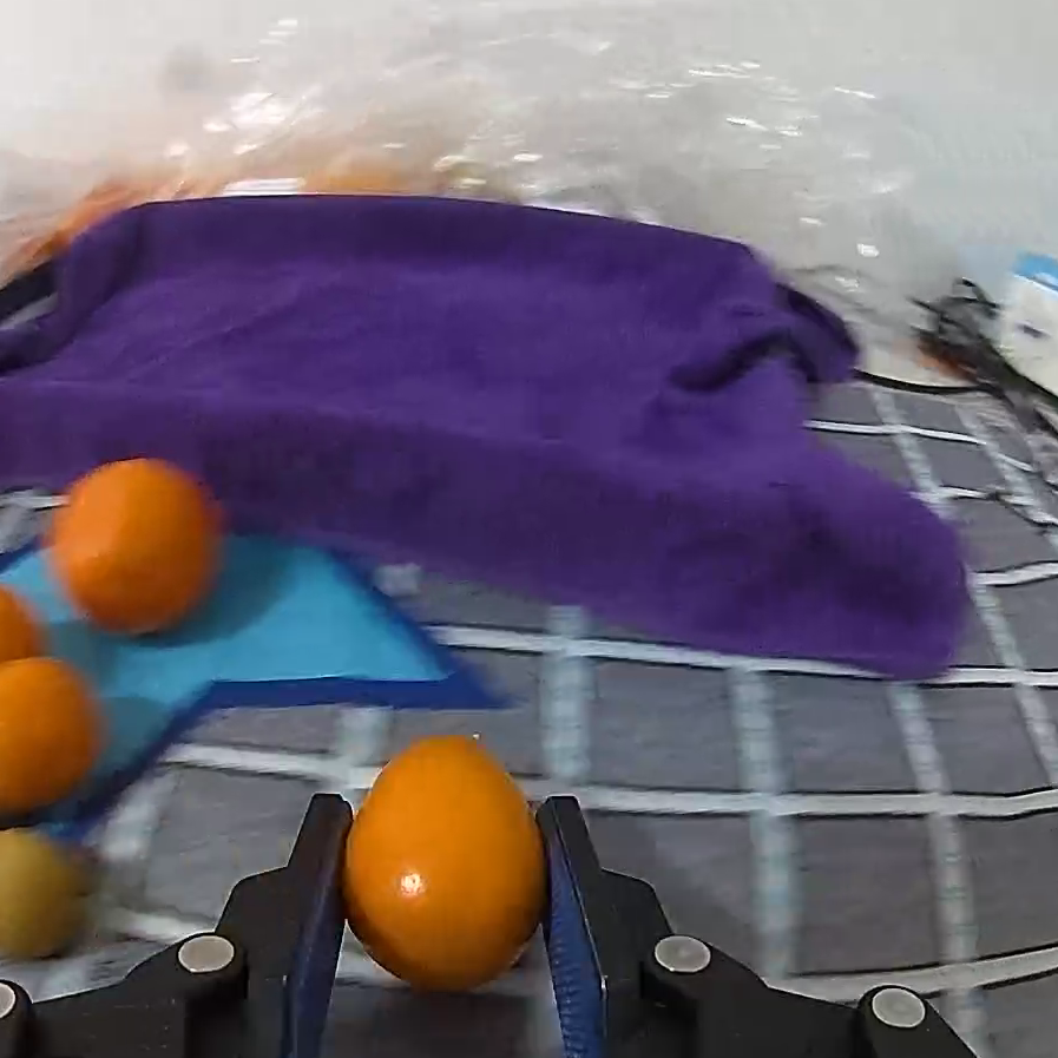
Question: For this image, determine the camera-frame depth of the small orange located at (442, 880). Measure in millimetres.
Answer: About 93 millimetres.

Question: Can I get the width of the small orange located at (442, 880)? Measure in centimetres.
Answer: About 3 centimetres.

